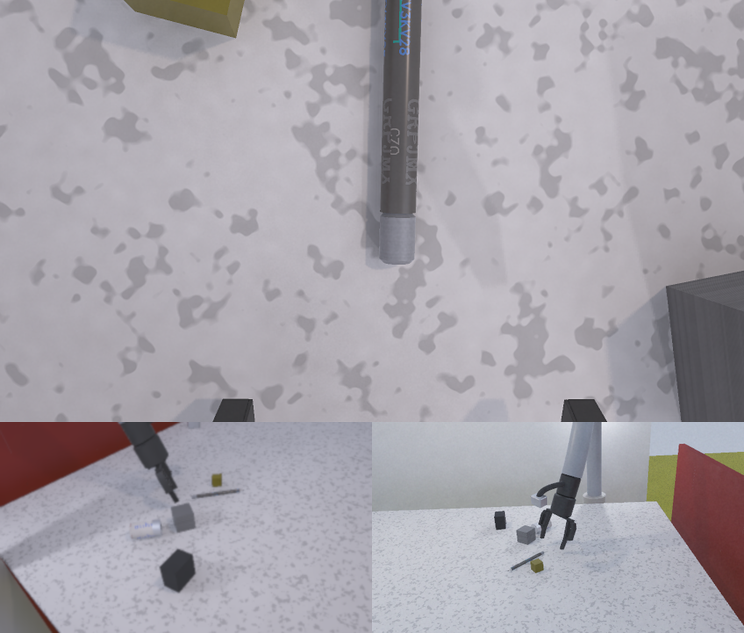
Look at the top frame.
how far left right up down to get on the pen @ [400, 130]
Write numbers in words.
Zero centimetres to the left, then six centimetres up.

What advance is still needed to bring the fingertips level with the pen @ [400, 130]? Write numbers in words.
Three centimetres.

